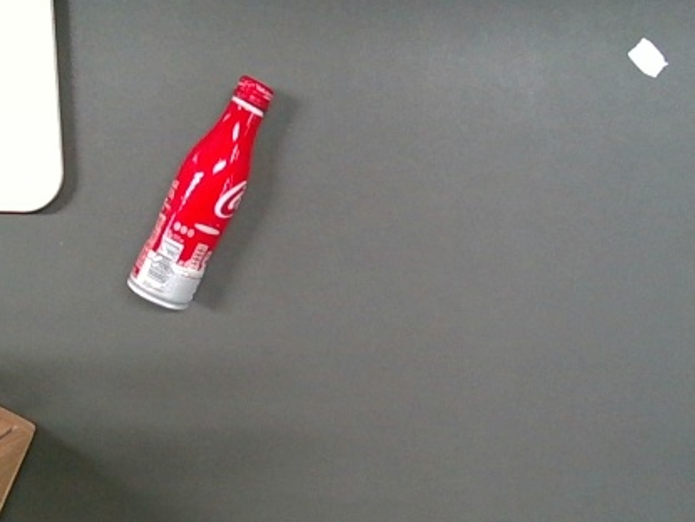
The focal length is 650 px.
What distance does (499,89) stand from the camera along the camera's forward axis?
53.3cm

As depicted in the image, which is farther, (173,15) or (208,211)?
(173,15)

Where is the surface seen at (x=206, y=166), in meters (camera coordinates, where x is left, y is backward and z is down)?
(0.106, -0.488, -0.070)

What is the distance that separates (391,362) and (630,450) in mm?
229

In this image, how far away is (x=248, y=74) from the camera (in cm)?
53.1

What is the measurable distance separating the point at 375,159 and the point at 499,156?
0.331ft

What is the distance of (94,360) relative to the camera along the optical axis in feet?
1.82

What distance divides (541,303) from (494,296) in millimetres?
40

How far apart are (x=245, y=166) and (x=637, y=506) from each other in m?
0.46

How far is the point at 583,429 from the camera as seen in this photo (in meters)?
0.56

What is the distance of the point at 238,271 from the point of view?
547 millimetres

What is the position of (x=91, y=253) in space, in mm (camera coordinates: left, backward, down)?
(218, -544, -6)

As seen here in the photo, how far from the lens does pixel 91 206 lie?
0.54 meters

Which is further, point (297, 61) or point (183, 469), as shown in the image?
point (183, 469)

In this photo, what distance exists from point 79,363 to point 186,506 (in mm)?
161

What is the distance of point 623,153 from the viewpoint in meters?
0.54

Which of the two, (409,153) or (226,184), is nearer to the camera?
(226,184)

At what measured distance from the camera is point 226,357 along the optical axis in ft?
1.82

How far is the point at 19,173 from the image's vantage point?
20.96 inches

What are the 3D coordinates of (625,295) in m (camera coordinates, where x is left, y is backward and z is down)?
(-0.235, -0.552, 0.030)

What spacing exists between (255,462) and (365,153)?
28.7 cm
